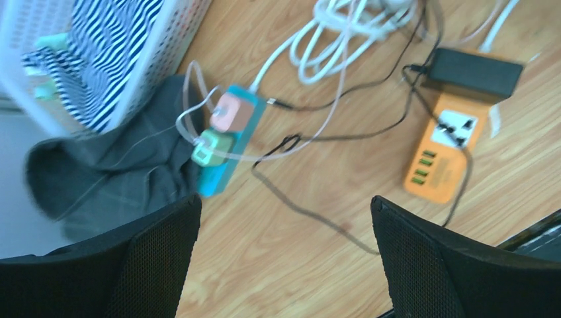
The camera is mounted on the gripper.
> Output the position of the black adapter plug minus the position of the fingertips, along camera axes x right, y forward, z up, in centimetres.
(16.7, 9.4, 9.1)
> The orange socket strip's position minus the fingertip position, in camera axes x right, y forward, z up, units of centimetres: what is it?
(16.3, 15.4, 1.1)
